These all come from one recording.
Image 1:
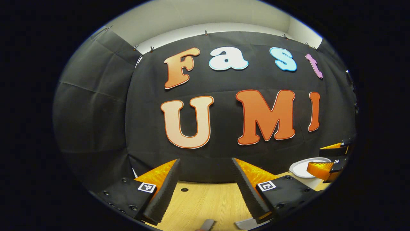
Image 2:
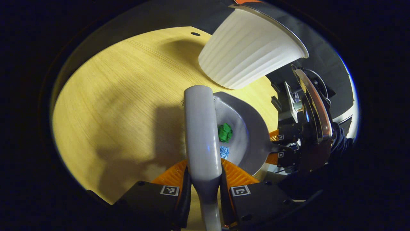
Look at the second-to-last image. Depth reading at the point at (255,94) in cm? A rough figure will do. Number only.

50

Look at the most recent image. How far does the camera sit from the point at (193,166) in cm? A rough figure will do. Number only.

9

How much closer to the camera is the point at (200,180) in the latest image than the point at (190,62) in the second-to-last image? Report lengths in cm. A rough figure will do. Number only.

54

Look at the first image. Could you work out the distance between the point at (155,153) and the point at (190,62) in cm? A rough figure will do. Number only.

73

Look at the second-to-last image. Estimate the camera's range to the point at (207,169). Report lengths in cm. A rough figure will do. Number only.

52

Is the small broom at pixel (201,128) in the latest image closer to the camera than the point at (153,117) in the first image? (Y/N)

Y

